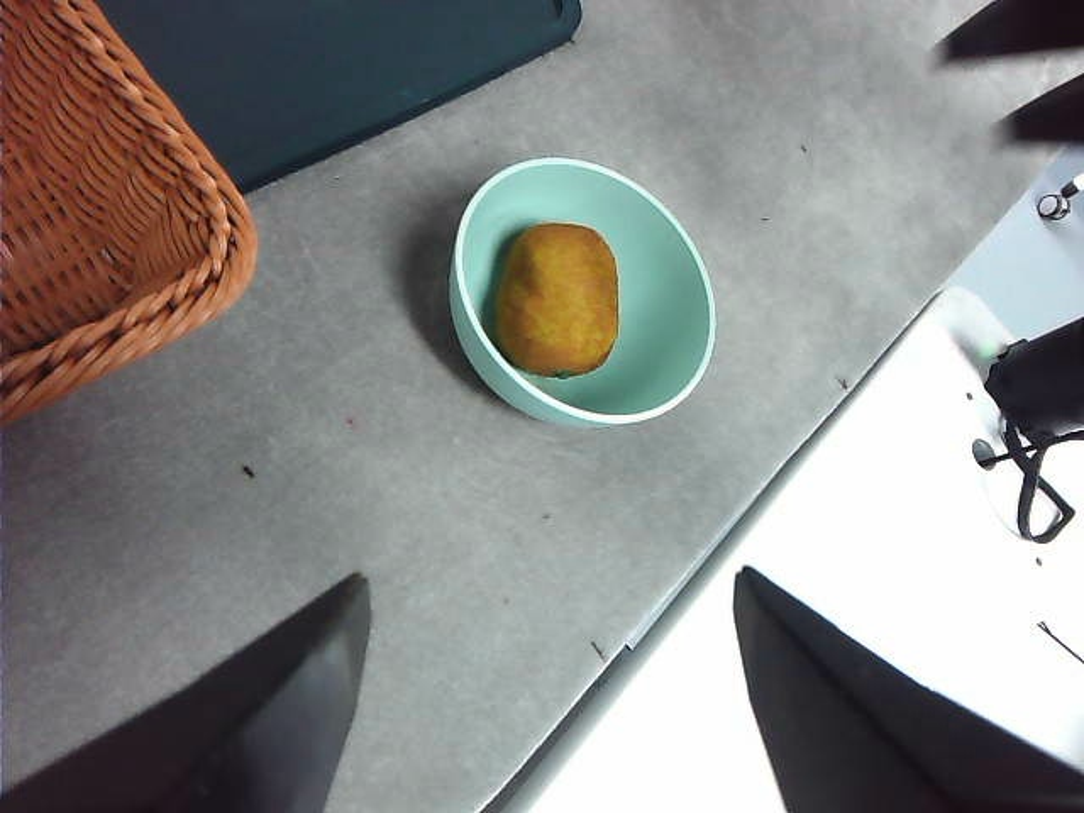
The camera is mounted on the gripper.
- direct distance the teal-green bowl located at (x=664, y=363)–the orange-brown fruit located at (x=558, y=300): 6 centimetres.
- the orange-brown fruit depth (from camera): 32 centimetres.
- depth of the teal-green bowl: 34 centimetres.
